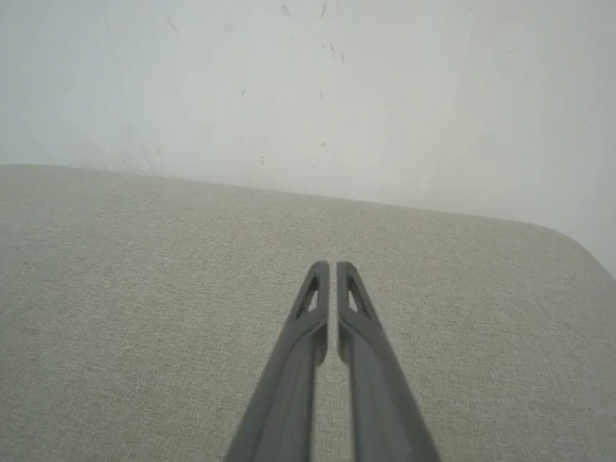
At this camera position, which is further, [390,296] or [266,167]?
[266,167]

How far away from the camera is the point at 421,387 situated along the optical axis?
244 millimetres

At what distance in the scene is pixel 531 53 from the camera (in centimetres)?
46.3

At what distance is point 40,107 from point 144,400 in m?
0.769

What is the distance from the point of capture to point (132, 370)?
9.89 inches

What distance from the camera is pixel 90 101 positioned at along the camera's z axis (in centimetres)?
67.5

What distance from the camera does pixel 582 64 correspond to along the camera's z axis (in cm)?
45.4

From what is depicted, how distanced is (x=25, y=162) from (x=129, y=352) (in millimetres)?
812

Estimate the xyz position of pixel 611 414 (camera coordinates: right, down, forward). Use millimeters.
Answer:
(246, 150, 228)

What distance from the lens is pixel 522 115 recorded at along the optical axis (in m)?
0.516

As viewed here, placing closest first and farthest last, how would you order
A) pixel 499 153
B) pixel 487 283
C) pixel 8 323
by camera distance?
pixel 8 323 < pixel 487 283 < pixel 499 153

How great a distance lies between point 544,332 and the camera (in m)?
0.294

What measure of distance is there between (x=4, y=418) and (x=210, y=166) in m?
0.549

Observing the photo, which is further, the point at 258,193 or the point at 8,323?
the point at 258,193

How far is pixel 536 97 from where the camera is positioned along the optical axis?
0.496 m

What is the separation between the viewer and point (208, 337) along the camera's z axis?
27.3 cm

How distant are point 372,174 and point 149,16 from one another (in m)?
0.487

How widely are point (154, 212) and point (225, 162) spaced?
0.930ft

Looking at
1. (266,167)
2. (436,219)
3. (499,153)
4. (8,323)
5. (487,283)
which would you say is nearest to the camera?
(8,323)

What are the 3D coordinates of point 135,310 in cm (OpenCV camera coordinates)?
(-15.3, 7.1, 29.3)

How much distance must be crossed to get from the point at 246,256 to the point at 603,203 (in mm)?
694

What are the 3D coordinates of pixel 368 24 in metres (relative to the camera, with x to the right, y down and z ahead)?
(0.096, -0.329, 0.492)

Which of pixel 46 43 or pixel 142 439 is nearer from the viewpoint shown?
pixel 142 439
